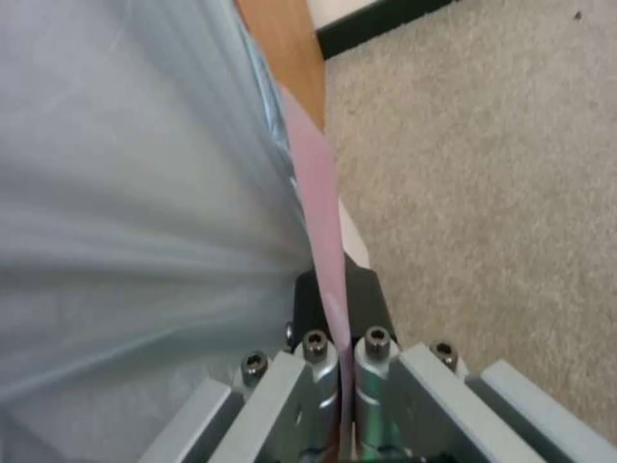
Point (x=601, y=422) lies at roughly 26.2 centimetres from the camera.
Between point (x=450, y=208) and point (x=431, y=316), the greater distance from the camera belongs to point (x=450, y=208).
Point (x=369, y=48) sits 65.4 centimetres from the camera.
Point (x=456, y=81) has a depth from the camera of 51.7 centimetres.
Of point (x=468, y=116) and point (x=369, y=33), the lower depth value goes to point (x=468, y=116).
